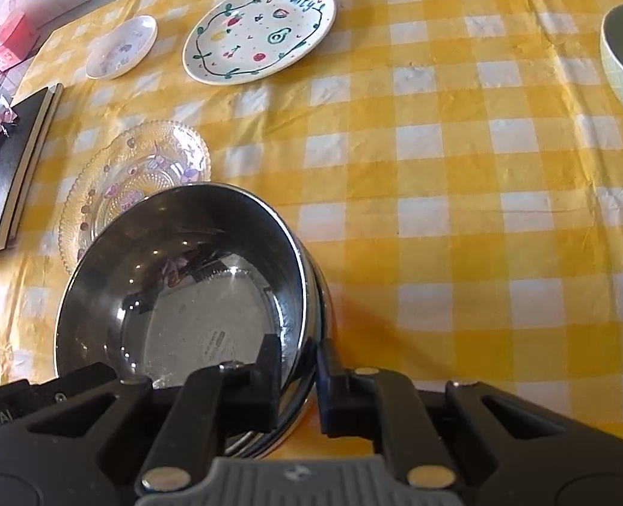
(1) Distance of point 38,76 from the lens?
Solution: Approximately 19.9 inches.
(2) Distance of point 125,108 from the lens?
Solution: Approximately 15.4 inches.
(3) Distance of point 119,88 from the lens?
Solution: Approximately 16.3 inches.
(4) Distance of point 472,423 from the lens?
Solution: Approximately 2.9 inches.
(5) Distance of point 350,61 from the lens?
Solution: Approximately 12.9 inches.
(6) Distance of point 390,272 from the lens?
Solution: Approximately 10.0 inches.
